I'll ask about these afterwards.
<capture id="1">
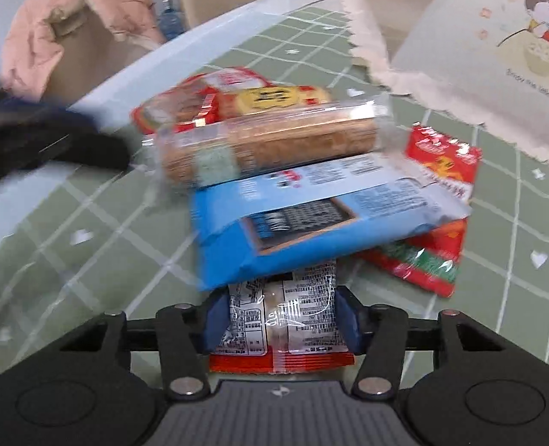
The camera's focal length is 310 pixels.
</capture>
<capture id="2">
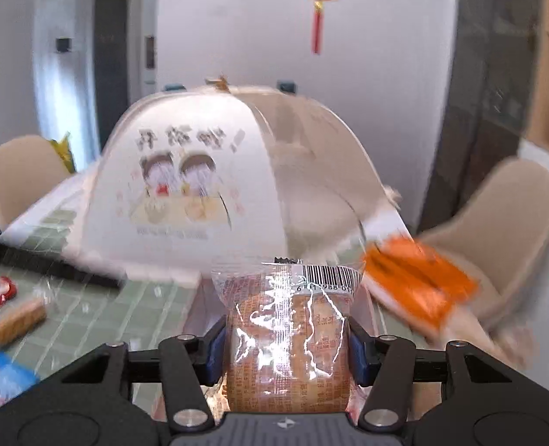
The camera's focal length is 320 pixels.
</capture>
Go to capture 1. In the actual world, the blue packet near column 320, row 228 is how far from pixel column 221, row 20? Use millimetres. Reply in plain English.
~424 mm
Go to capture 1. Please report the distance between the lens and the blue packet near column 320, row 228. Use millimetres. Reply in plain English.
Around 150 mm.
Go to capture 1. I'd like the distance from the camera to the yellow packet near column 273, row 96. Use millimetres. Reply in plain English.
It's roughly 237 mm from the lens.
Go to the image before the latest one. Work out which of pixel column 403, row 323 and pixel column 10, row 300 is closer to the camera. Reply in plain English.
I'd say pixel column 403, row 323.
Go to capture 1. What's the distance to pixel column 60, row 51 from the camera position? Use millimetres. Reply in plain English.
The depth is 619 mm.
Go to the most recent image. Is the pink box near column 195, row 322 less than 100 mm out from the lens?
No
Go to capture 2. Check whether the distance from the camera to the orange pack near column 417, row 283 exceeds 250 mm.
Yes
